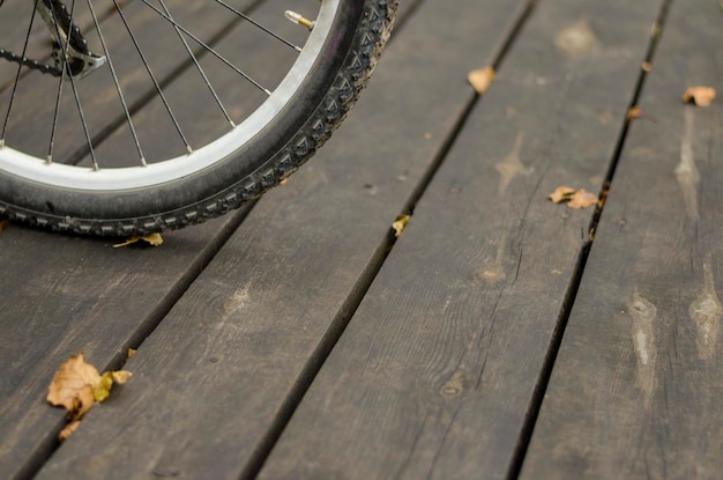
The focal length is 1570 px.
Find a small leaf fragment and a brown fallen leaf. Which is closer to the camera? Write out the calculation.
Small leaf fragment: at (143, 238), depth ≈ 154.5 cm
Brown fallen leaf: at (81, 388), depth ≈ 136.1 cm
Depths: 136.1 < 154.5
Closer: brown fallen leaf
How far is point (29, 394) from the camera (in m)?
1.36
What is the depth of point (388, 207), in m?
1.62
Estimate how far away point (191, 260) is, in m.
1.52
